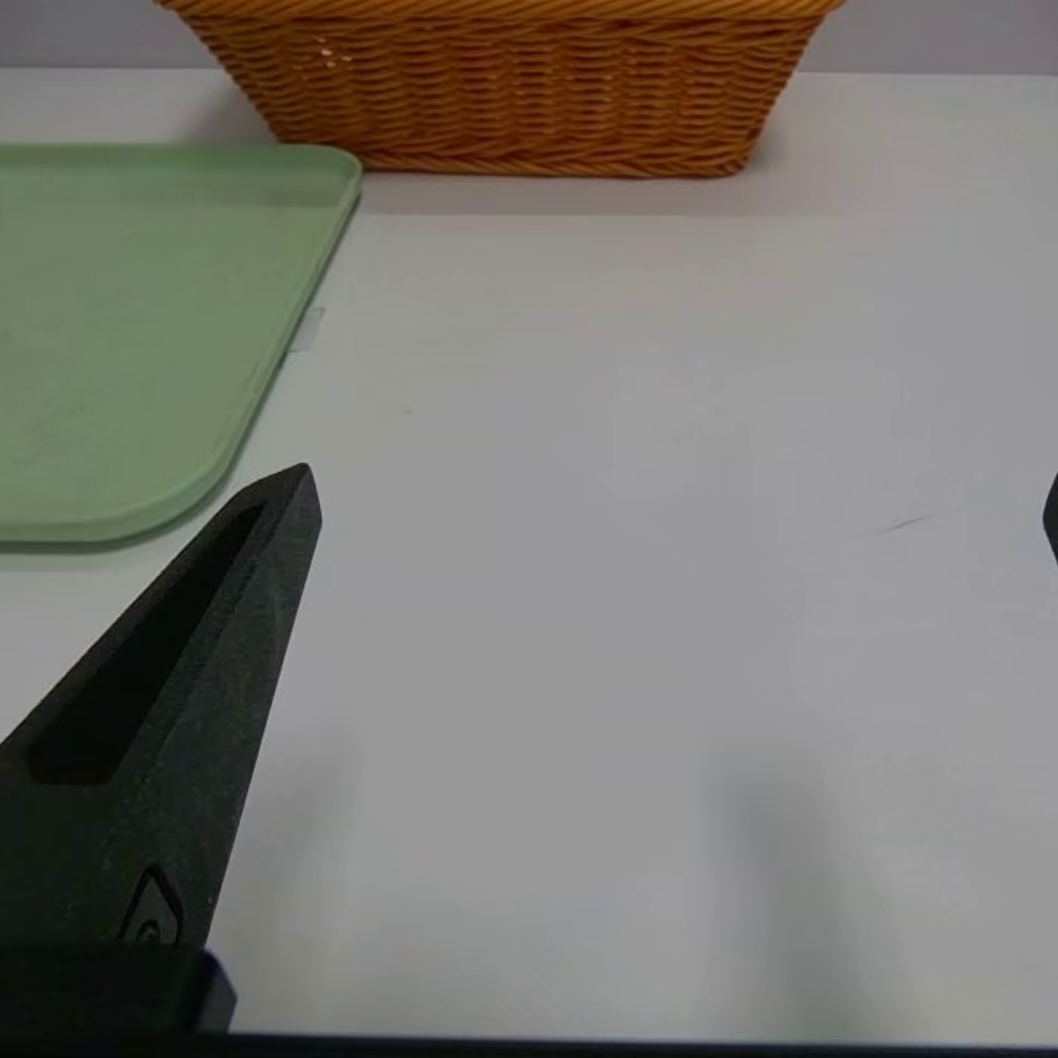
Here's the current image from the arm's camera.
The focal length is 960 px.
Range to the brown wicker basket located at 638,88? 406 mm.
